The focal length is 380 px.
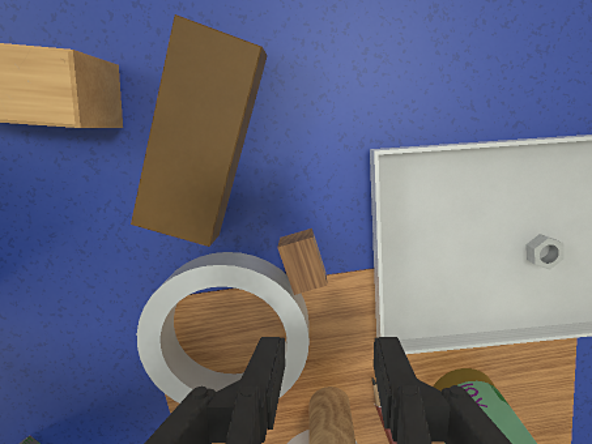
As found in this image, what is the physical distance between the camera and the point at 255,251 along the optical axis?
0.251m

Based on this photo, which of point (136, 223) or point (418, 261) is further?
point (418, 261)

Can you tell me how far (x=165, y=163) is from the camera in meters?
0.214

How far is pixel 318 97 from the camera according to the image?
0.228 metres

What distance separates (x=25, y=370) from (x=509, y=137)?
1.152 ft

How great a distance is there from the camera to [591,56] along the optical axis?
216 mm

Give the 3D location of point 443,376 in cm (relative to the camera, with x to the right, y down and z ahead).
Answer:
(10.8, 11.3, 26.6)

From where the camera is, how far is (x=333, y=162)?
236mm

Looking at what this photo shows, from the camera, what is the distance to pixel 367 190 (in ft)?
0.786

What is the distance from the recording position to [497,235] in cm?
23.9

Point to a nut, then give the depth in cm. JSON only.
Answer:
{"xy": [552, 253], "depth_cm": 23.6}

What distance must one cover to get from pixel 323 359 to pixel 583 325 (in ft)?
0.606

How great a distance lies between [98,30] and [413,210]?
205 millimetres

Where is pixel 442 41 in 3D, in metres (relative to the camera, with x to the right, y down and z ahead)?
(0.085, -0.105, 0.218)

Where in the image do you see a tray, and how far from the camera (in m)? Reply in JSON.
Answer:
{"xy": [489, 225], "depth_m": 0.237}

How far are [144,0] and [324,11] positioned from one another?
9.7 centimetres

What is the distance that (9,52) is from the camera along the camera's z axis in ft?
0.607

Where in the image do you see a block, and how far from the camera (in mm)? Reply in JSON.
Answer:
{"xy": [302, 261], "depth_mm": 228}
